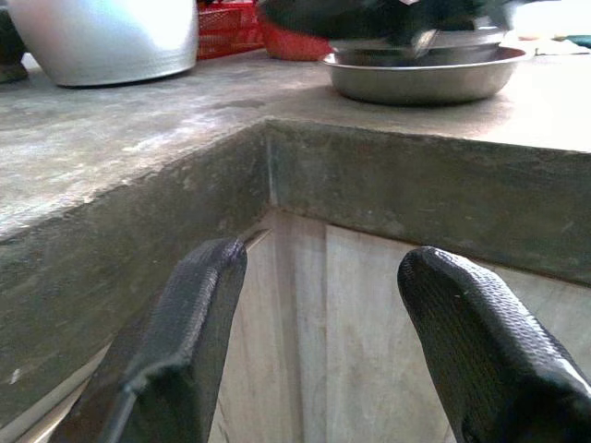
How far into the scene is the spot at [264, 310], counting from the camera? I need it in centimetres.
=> Approximately 34.3 cm.
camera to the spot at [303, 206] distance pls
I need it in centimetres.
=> Approximately 29.6 cm.
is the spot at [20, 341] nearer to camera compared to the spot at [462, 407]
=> No.
